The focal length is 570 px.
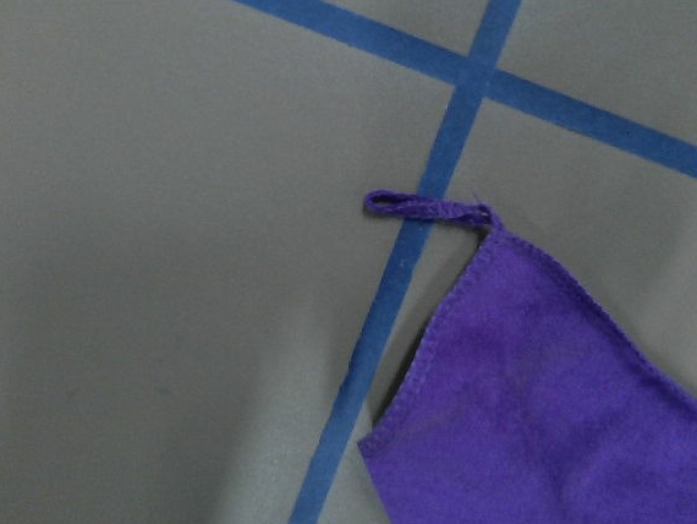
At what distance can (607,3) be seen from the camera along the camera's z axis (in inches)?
7.15

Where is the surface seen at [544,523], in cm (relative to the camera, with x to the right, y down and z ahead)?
(6.8, 9.1, 19.6)

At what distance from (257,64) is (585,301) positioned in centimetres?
13.5

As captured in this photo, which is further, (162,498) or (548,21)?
(162,498)

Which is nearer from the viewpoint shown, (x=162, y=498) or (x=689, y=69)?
(x=689, y=69)

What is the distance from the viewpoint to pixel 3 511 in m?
0.208

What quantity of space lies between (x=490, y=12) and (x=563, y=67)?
0.098ft

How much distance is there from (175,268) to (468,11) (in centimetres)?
13.0

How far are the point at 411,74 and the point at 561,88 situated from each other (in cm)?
5.0

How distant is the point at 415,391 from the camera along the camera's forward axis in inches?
7.35

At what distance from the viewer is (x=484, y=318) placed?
0.189 m

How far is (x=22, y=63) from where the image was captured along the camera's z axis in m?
0.186

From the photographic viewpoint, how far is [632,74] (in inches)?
7.27

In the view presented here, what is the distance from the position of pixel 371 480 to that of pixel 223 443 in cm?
5.5

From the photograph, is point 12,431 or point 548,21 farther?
point 12,431

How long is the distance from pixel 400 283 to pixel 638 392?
93 mm

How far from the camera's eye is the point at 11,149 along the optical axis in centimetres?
19.0

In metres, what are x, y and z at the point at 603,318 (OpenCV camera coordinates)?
(0.087, 0.019, 0.192)

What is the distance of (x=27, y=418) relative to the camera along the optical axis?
203 millimetres

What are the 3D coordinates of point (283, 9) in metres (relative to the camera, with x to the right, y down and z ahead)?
(-0.021, -0.082, 0.182)

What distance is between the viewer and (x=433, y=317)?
0.187 m
